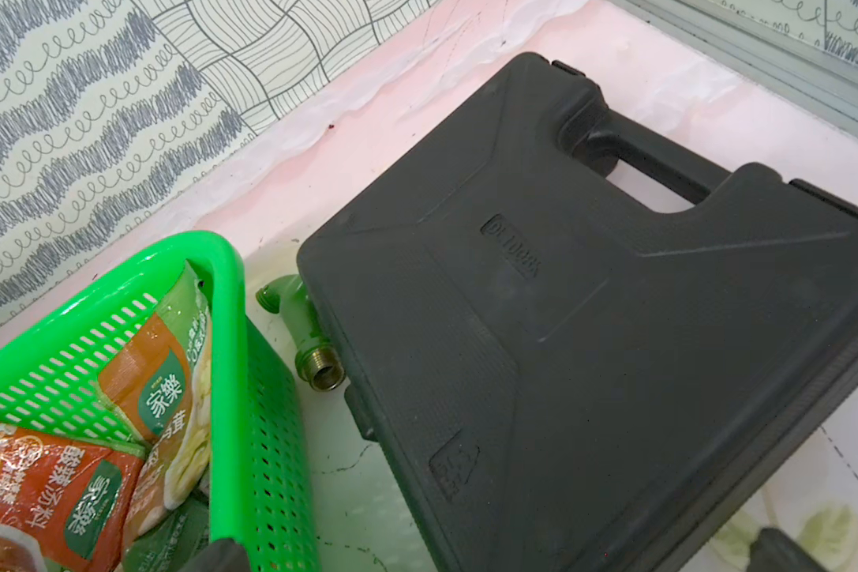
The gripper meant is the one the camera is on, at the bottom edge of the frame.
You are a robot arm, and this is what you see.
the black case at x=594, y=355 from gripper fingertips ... 105 mm
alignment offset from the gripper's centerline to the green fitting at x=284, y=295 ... left by 141 mm / down by 94 mm
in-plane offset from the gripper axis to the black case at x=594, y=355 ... right by 37 mm / down by 27 mm
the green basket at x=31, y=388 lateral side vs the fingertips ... left
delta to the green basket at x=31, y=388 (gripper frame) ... left by 274 mm / down by 117 mm / forward by 184 mm
